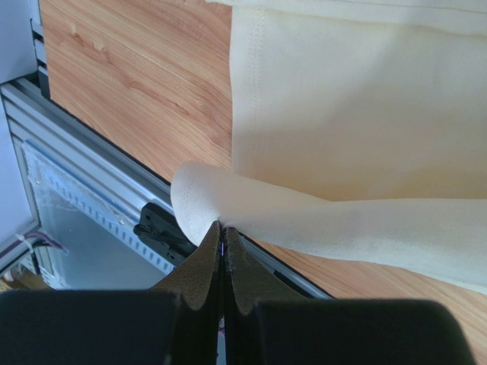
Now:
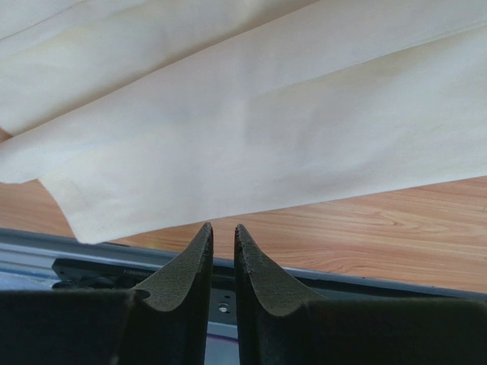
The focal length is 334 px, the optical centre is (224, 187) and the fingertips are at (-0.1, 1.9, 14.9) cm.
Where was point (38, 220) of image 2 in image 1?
[165, 162]
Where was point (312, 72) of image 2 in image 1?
out of view
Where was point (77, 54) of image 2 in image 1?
[386, 49]
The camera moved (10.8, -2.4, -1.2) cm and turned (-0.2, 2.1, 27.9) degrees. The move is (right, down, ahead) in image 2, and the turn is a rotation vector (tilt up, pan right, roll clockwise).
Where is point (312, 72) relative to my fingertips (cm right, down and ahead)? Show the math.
In image 1: out of view, so can't triangulate
Depth ≈ 16.0 cm
Right of the camera = (x - centre x) × depth / focal length = (312 - 224) × 16.0 / 334 = 4.2 cm
Down from the camera = (y - centre y) × depth / focal length = (72 - 187) × 16.0 / 334 = -5.5 cm
From the fingertips = (right, down, depth) - fingertips = (4.2, -5.5, 16.0) - (-0.1, 1.9, 14.9) = (4.3, -7.4, 1.1) cm
Between the fingers? no
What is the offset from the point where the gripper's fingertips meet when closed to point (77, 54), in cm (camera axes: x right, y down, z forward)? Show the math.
In image 1: (386, 49)
Lens distortion: small
Corrected for the turn = (386, 49) rotated by (0.2, -2.1, -27.9) degrees = (290, -7)
Shift in x = 290 - 77 = 213 px
Pixels from centre = 290 - 224 = 66 px
Depth = (focal length × move right - pixels from centre × move ahead) / shift = (334 × 10.8 - 66 × (-1.2)) / 213 = (3607.2 - (-79.2)) / 213 = 3686.4 / 213 = 17.3 cm
Right of the camera = (x - centre x) × depth / focal length = (77 - 224) × 17.3 / 334 = -7.6 cm
Down from the camera = (y - centre y) × depth / focal length = (54 - 187) × 17.3 / 334 = -6.9 cm
From the fingertips = (right, down, depth) - fingertips = (-7.6, -6.9, 17.3) - (-0.1, 1.9, 14.9) = (-7.5, -8.8, 2.4) cm
Between the fingers? no
